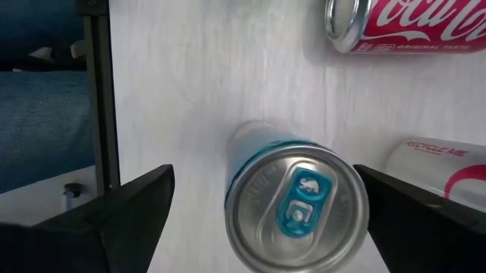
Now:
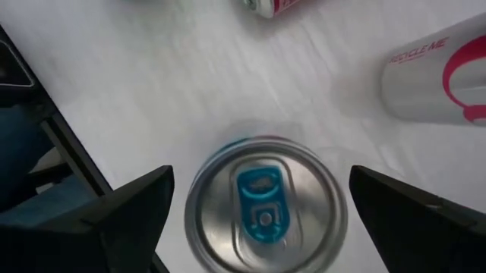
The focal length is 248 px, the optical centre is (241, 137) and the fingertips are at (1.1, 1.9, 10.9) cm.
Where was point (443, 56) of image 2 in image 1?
[458, 164]
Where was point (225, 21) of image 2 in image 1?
[300, 31]
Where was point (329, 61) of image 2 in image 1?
[360, 113]
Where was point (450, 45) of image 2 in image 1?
[467, 159]
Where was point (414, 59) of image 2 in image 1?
[430, 153]
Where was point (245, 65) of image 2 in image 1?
[294, 78]
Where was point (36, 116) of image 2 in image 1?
[84, 8]
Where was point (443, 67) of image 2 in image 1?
[453, 172]
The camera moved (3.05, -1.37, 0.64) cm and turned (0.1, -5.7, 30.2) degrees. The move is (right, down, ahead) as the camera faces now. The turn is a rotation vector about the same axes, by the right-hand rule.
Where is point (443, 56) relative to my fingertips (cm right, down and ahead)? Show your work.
In image 1: (458, 164)
Lens distortion: small
With the camera's turn undone = (458, 164) rotated by (-0.1, 5.7, -30.2) degrees = (487, 36)
Parallax in x = 487 - 443 = 44 px
Pixels from centre = 487 - 241 = 246 px
Depth = (focal length · move right - pixels from centre · move ahead) / parallax = (248 · 3.05 - 246 · 0.64) / 44 = (756.4 - 157.44) / 44 = 598.96 / 44 = 13.6 cm
Right of the camera ≈ 11.3 cm
Down from the camera ≈ -4.5 cm
From the fingertips = (right, down, depth) - fingertips = (11.3, -4.5, 13.6) - (1.1, 1.9, 10.9) = (10.2, -6.4, 2.7) cm
Between the fingers? no
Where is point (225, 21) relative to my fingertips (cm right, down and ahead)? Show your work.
In image 1: (300, 31)
Lens distortion: small
With the camera's turn undone = (300, 31) rotated by (-0.1, 5.7, -30.2) degrees = (262, 8)
Parallax in x = 262 - 225 = 37 px
Pixels from centre = 262 - 241 = 21 px
Depth = (focal length · move right - pixels from centre · move ahead) / parallax = (248 · 3.05 - 21 · 0.64) / 37 = (756.4 - 13.44) / 37 = 742.96 / 37 = 20.1 cm
Right of the camera = (x - centre x) · depth / focal length = (225 - 241) · 20.1 / 248 = -1.3 cm
Down from the camera = (y - centre y) · depth / focal length = (21 - 137) · 20.1 / 248 = -9.4 cm
From the fingertips = (right, down, depth) - fingertips = (-1.3, -9.4, 20.1) - (1.1, 1.9, 10.9) = (-2.4, -11.3, 9.2) cm
Between the fingers? no
